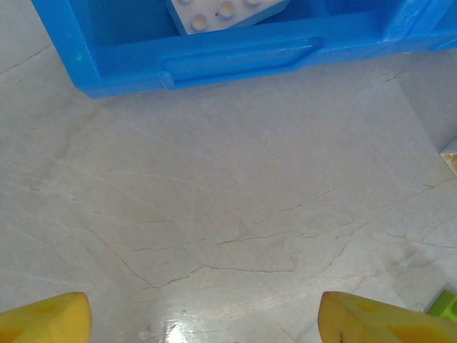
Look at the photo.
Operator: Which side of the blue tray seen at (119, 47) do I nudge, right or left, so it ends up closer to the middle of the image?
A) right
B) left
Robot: B
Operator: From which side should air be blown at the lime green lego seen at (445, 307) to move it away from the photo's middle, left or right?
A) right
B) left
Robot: B
